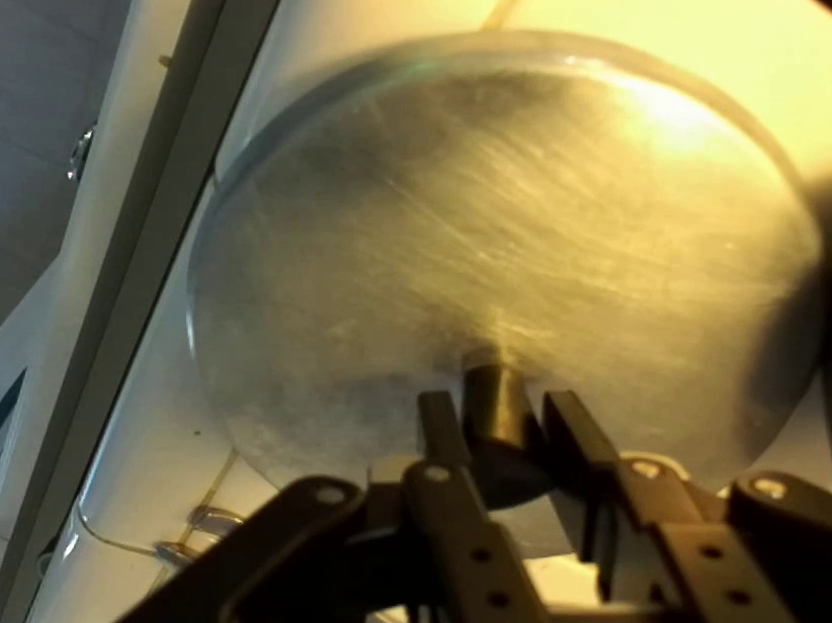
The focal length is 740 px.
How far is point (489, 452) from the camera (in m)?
0.152
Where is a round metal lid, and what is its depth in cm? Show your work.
Position in the image: (514, 196)
Edges: (193, 257), (821, 261)
Apparent size = √((821 - 193)² + (261 - 257)²) = 628 px
True size ≈ 13.7 cm
Distance = focal length × true size / apparent size = 740 × 13.7 / 628 = 16.1 cm
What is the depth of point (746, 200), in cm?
15.0
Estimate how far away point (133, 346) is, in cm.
28.0
